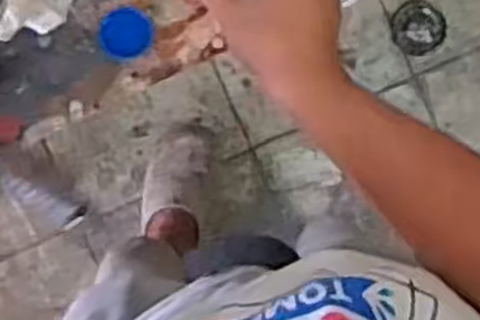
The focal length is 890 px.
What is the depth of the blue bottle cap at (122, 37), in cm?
77.1
